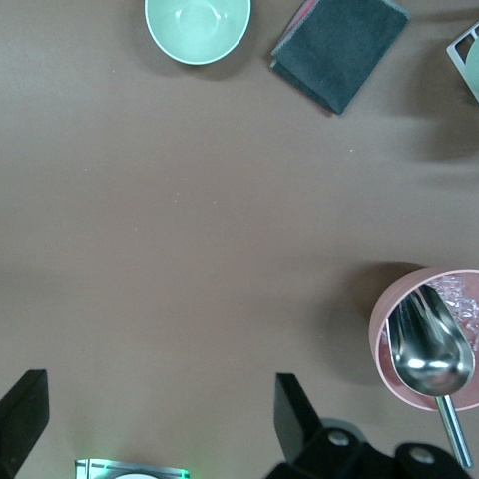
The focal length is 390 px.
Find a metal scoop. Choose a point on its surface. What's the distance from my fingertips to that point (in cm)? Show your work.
Where the fingertips would meet: at (164, 381), depth: about 16.4 cm
Metal scoop: at (429, 349), depth: about 51.2 cm
Forward = object depth - fingertip depth = 51.2 - 16.4 = 34.8 cm
Right of the fingertips: about 33.1 cm
Down from the fingertips: about 8.6 cm
Straight-line distance = sqrt(forward^2 + right^2 + down^2) = sqrt(34.8^2 + 33.1^2 + 8.6^2) = 48.8 cm
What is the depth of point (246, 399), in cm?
61.3
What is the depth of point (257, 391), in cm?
60.9
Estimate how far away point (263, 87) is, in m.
0.501
